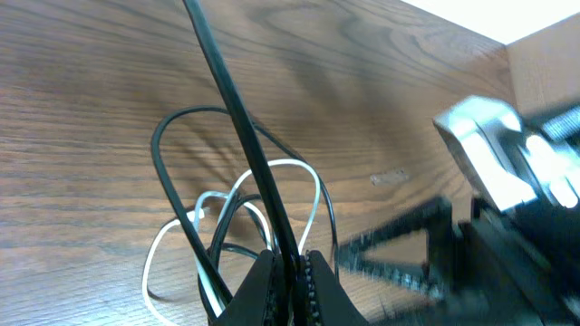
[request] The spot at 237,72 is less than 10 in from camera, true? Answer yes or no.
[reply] No
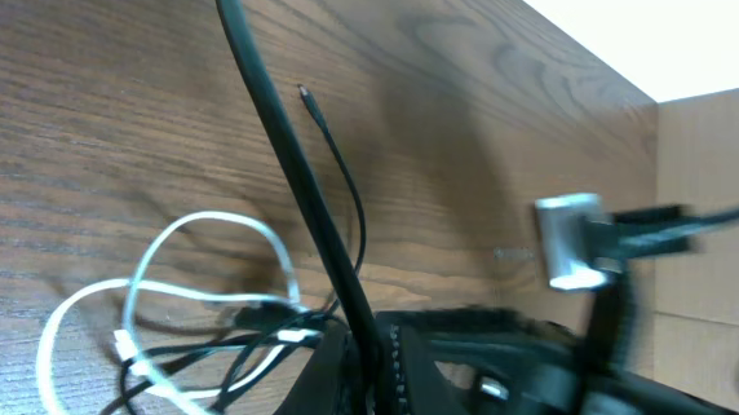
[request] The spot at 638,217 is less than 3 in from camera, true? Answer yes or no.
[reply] No
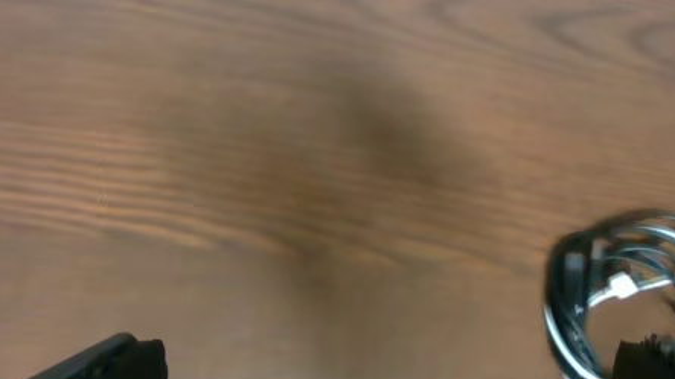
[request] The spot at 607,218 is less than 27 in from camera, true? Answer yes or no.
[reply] Yes
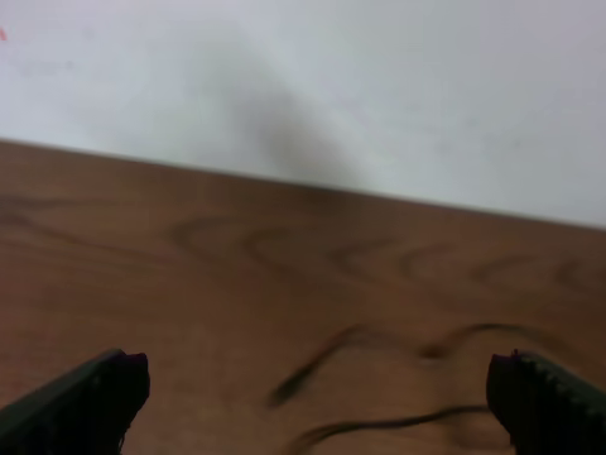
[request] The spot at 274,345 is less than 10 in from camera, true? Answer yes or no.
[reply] No
